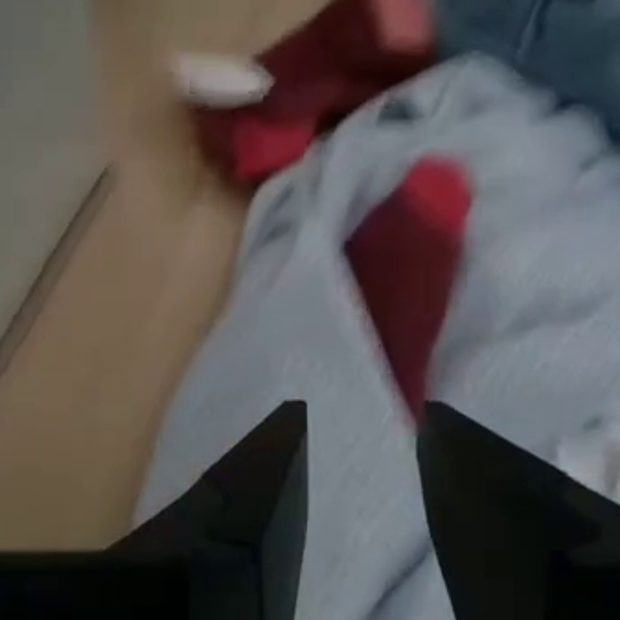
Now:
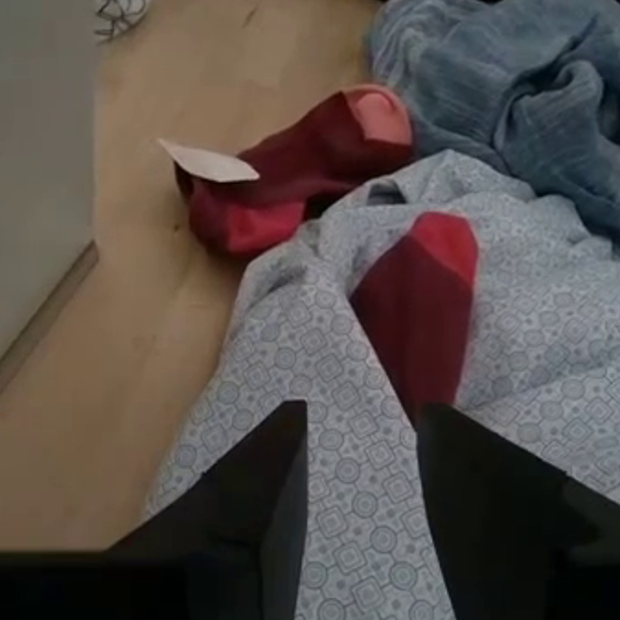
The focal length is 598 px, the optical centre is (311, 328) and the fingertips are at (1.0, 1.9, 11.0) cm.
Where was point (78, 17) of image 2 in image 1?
out of view
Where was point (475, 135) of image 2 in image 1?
[503, 33]
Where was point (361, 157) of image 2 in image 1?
[378, 61]
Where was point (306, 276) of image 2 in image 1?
[301, 230]
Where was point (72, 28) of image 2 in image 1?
out of view
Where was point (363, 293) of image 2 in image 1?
[356, 244]
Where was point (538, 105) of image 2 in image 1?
[568, 10]
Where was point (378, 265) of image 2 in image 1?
[372, 216]
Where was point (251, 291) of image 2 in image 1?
[255, 228]
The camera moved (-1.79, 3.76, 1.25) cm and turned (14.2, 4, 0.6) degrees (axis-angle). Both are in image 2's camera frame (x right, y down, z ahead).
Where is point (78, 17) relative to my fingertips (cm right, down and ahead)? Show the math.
Same point in image 1: out of view, so can't triangulate
Estimated depth ≈ 19.9 cm
Right of the camera ≈ -7.9 cm
Down from the camera ≈ -10.5 cm
From the fingertips = (right, down, depth) − fingertips = (-7.9, -10.5, 19.9) − (1.0, 1.9, 11.0) = (-8.9, -12.4, 8.9) cm
Between the fingers? no
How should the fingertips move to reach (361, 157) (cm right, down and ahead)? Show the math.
Same point in image 1: (378, 61)
Lens distortion: small
Without the rotation = (378, 61) rotated by (-14.2, -4, -0.6) degrees = (331, 225)
Disparity in y = 225 − 157 = 68 px
Pixels from centre = 225 − 328 = -103 px
Depth = (focal length × move down − pixels from centre × move ahead) ÷ disparity = (598 × 3.76 − (-103) × 1.25) ÷ 68 = (2248.48 − (-128.75)) ÷ 68 = 2377.23 ÷ 68 = 35.0 cm
Right of the camera = (x − centre x) × depth ÷ focal length = (361 − 311) × 35.0 ÷ 598 = 2.9 cm
Down from the camera = (y − centre y) × depth ÷ focal length = (157 − 328) × 35.0 ÷ 598 = -10.0 cm
From the fingertips = (right, down, depth) − fingertips = (2.9, -10.0, 35.0) − (1.0, 1.9, 11.0) = (1.9, -11.9, 24.0) cm
Between the fingers? no
